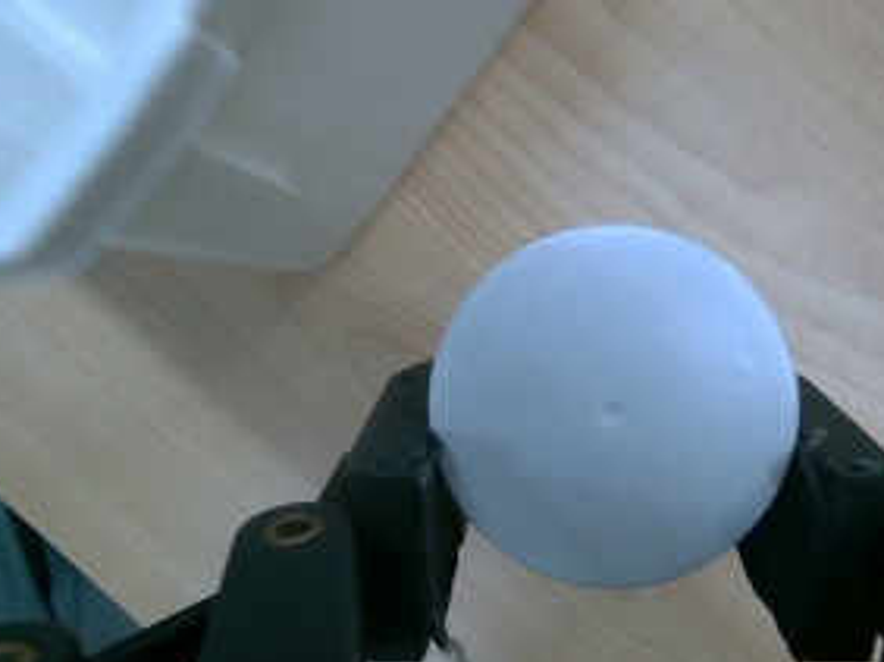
10 centimeters of clearance, enough for the white ball at column 615, row 387? yep
